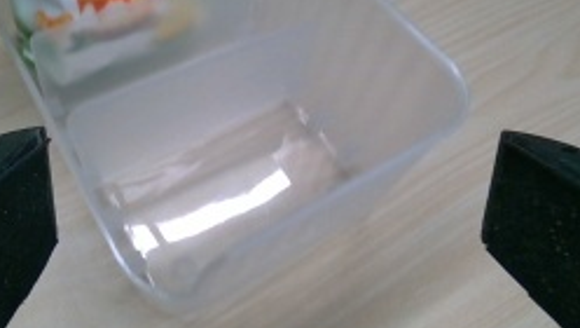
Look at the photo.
Determine the distance from the surface at (506, 50) to the surface at (368, 301). A rough figure will do. Tell me briefly.
Somewhere around 210 mm.

Give me the depth of the surface at (330, 265). A rough figure will do. Tell me briefly.
251 mm or so.

Distance of the surface at (492, 148) from the lens? A rough figure will do. Tell me briefly.
308 mm.

Work out how far the surface at (340, 160) is from the camera's viewpoint. A rough figure will do. Answer in a sentence.
It's about 280 mm away.

closest to cam between the surface at (368, 301) and the surface at (506, 50)? Tell me briefly.
Closer: the surface at (368, 301)

Verify: the surface at (503, 55) has smaller depth from the camera than the surface at (83, 76).
Nope.

How far from the surface at (330, 265) is the surface at (492, 148)? A rough figure will do. Tell me briefly.
Roughly 127 mm.

